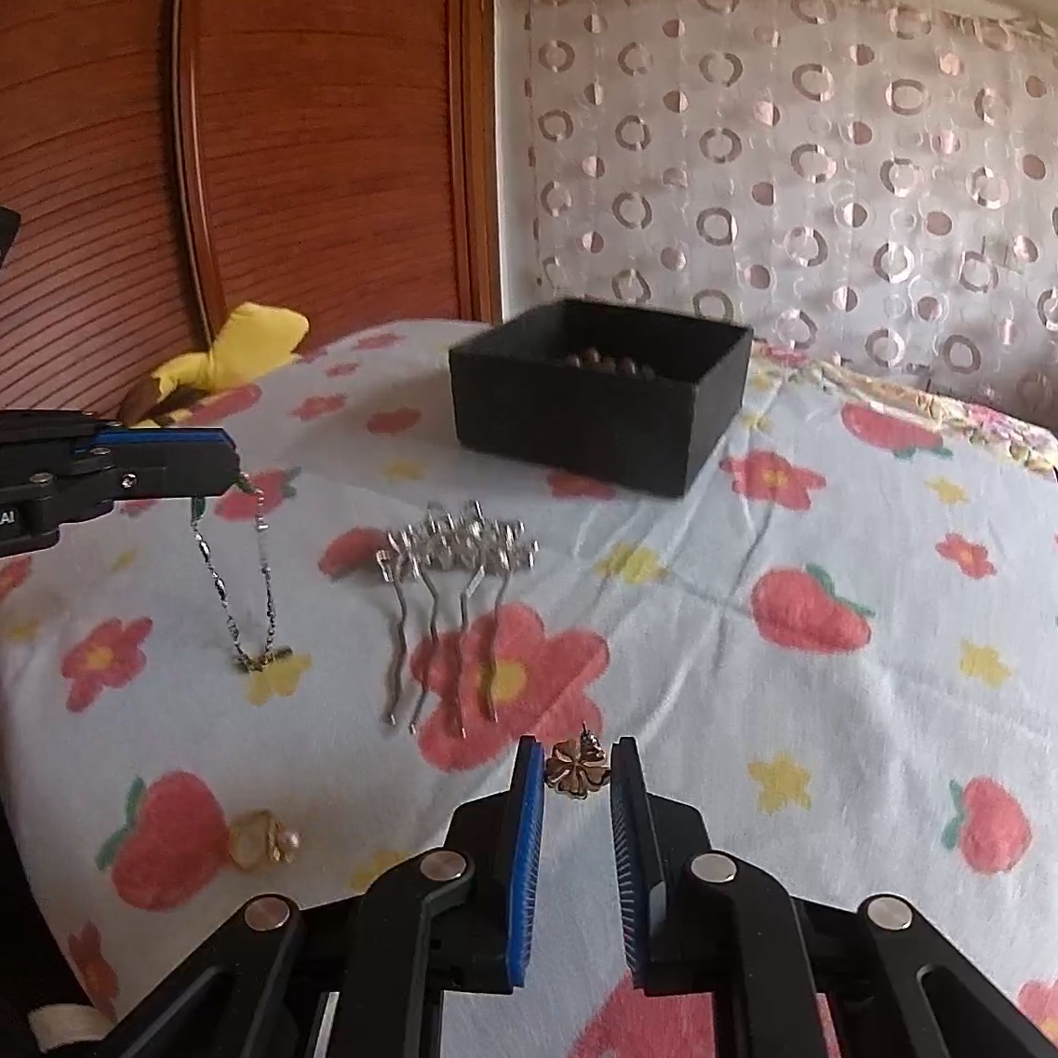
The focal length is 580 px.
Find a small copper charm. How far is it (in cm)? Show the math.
Position in the image: (577, 770)
Opposite edges: (560, 743), (591, 793)
Span in pixels = √((591 - 560)² + (793 - 743)²) = 59 px
Actual span ≈ 1.3 cm
Depth = focal length × actual span / span in pixels = 580 × 1.3 / 59 = 12.8 cm
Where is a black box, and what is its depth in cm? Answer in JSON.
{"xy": [628, 430], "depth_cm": 24.7}
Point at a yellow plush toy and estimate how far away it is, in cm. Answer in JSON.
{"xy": [256, 341], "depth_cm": 61.6}
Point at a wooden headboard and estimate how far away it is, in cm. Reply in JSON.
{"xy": [370, 178], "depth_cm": 85.6}
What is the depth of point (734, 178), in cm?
150.9
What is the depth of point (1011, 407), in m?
1.521
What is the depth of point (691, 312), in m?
1.930
